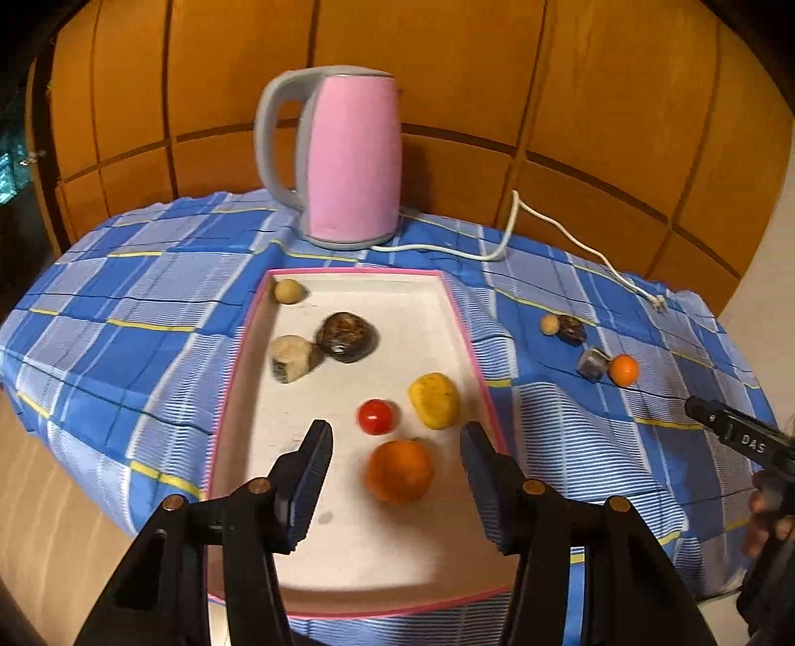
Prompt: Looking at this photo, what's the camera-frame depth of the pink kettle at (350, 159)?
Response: 0.309 m

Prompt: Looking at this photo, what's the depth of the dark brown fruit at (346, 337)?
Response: 0.252 m

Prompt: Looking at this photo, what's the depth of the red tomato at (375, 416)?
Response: 0.205 m

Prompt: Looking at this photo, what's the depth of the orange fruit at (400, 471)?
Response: 0.165 m

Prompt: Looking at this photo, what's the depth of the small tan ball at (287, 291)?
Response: 0.298 m

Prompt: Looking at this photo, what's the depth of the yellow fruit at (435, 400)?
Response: 0.219 m

